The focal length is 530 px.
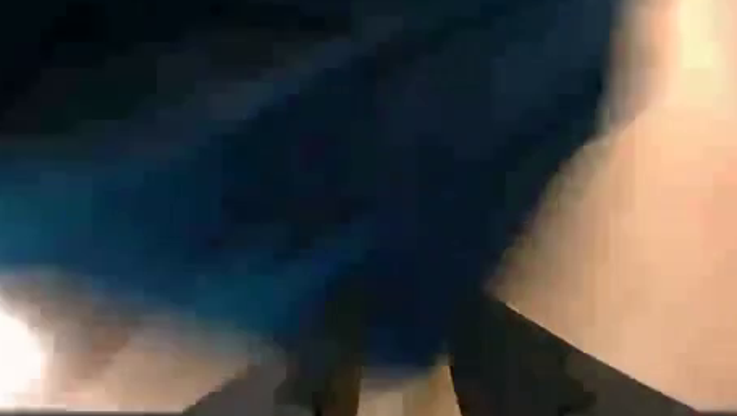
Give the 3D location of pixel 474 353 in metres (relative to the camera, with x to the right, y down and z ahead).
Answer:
(0.017, 0.024, 0.086)

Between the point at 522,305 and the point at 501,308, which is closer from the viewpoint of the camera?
the point at 501,308

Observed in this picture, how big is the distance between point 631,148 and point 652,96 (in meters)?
0.034

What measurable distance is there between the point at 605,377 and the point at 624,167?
0.150 metres

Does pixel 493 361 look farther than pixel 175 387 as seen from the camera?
No

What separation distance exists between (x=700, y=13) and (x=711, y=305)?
0.542ft

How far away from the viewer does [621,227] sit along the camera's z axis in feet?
0.588

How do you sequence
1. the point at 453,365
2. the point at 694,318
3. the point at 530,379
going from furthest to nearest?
the point at 694,318, the point at 453,365, the point at 530,379

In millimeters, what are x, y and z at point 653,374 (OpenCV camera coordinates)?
(79, 46, 146)

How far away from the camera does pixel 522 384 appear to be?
0.069 m

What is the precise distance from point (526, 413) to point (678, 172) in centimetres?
16.0

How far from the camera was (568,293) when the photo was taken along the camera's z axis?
0.165 metres

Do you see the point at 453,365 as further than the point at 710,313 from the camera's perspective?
No

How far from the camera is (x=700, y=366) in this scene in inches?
5.79

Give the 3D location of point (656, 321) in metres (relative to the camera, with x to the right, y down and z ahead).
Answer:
(0.086, 0.034, 0.156)

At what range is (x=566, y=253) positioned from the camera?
17.4 centimetres

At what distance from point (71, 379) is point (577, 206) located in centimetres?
17.7

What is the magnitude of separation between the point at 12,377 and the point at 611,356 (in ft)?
0.604

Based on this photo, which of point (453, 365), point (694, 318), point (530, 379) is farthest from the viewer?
point (694, 318)

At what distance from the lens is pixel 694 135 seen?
0.204m

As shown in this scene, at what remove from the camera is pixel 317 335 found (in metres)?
0.078

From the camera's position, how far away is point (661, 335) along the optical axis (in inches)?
6.05

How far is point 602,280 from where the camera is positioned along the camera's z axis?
6.56 inches
